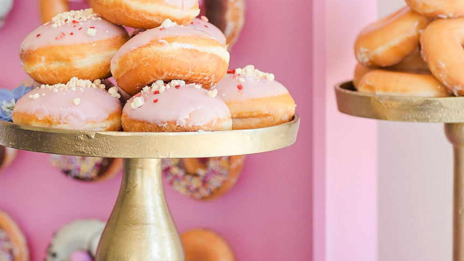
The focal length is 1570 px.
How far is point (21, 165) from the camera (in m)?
1.471
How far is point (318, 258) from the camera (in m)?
1.300
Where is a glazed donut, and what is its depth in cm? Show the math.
Pixel: (171, 57)
Edges: (111, 65), (225, 48)
Apparent size = √((225 − 111)² + (65 − 48)²) = 115 px
Actual size ≈ 8.0 cm
Distance = focal length × actual size / apparent size = 1570 × 8.0 / 115 = 109.2 cm
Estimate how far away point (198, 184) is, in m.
1.362
